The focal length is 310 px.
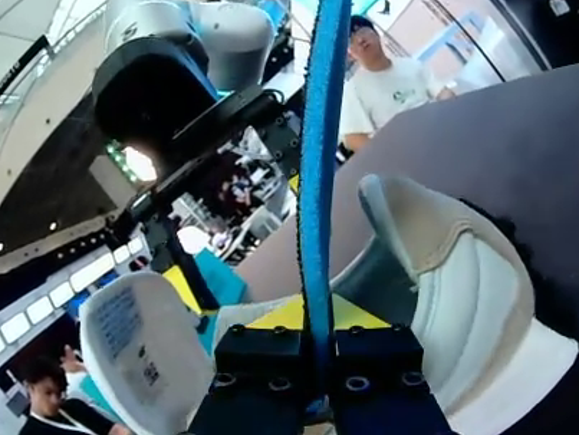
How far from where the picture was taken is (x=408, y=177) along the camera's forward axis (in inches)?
16.94

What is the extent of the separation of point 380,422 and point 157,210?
0.627 feet

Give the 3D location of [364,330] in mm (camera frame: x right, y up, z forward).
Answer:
(22, -36, 88)

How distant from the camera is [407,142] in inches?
22.66

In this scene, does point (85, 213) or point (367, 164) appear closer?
point (367, 164)

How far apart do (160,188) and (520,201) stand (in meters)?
0.273

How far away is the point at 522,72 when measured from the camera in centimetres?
129.7

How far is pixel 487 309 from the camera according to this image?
0.280 ft

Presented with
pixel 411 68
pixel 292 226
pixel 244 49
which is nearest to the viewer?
pixel 244 49

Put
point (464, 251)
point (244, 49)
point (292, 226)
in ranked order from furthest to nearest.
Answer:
point (292, 226) > point (244, 49) > point (464, 251)

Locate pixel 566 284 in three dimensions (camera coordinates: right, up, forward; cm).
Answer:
(14.6, -4.3, 11.0)

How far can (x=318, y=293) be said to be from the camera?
9.0 centimetres

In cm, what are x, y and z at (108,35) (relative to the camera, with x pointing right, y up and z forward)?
(-18.8, 17.2, 22.4)

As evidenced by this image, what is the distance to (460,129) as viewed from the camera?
1.275 ft

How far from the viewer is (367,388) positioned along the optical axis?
6.8 cm

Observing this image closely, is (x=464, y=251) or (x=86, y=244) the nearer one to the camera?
(x=464, y=251)

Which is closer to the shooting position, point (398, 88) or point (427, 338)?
point (427, 338)

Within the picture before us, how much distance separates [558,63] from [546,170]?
1829mm

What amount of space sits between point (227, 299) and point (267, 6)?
0.628 metres

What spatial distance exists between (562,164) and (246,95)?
0.809 ft

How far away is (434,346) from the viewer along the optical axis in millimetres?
88

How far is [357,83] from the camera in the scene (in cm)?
127.7

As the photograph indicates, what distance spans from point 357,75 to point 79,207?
7.364 metres
